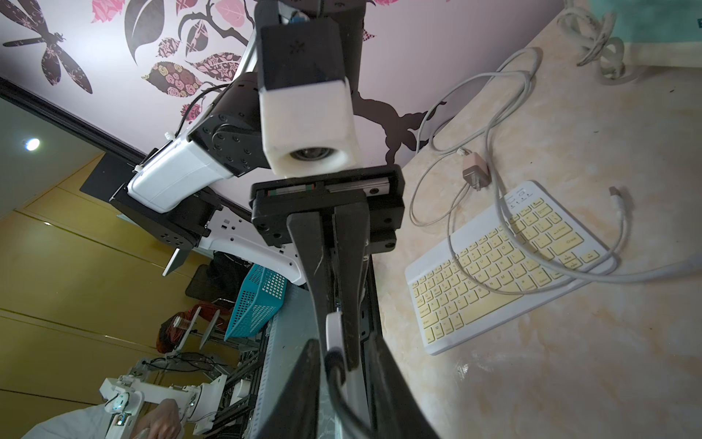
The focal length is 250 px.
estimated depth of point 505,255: 342 millimeters
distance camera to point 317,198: 150 millimeters
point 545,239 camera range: 309 millimeters
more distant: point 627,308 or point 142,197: Point 142,197
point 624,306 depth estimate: 235 millimeters
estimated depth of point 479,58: 558 millimeters
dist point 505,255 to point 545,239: 50 millimeters
